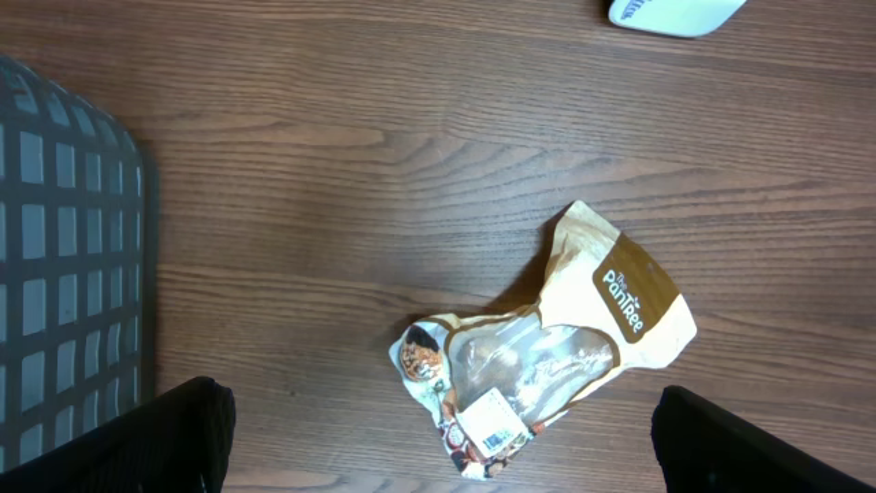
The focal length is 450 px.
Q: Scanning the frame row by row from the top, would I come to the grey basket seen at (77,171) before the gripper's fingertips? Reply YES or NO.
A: YES
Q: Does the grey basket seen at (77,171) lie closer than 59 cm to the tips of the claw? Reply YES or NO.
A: YES
